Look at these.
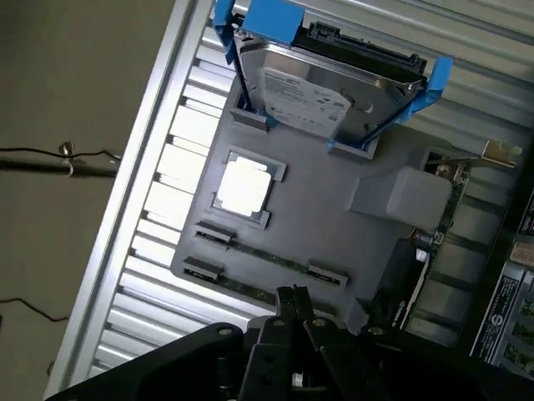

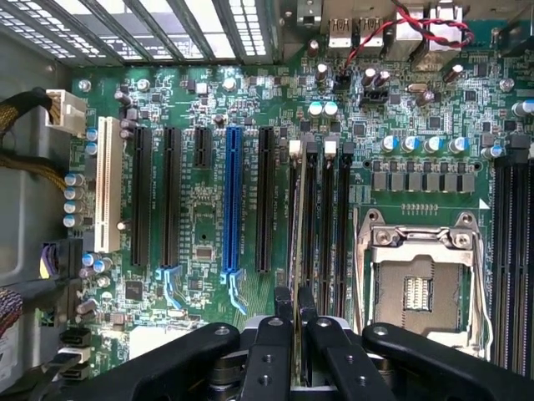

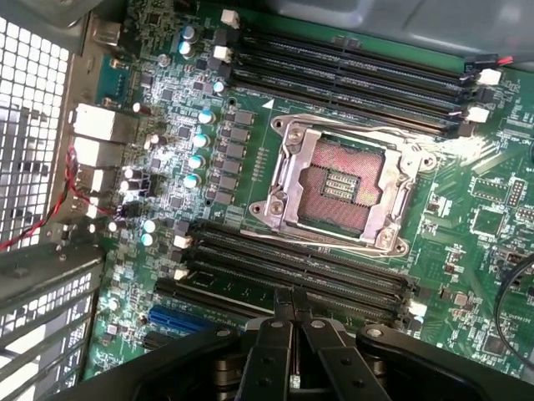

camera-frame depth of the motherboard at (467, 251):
20.0 centimeters
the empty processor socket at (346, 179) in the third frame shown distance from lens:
20.3 centimeters
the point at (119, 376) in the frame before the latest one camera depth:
7.9 centimeters
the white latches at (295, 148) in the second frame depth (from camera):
19.0 centimeters
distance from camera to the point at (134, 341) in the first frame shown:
33.1 centimeters
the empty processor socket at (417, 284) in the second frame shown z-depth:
19.9 centimeters
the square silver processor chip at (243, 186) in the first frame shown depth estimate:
30.0 centimeters
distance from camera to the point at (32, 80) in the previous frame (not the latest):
20.1 centimeters
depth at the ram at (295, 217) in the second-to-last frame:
20.5 centimeters
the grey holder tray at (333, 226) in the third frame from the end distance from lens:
31.0 centimeters
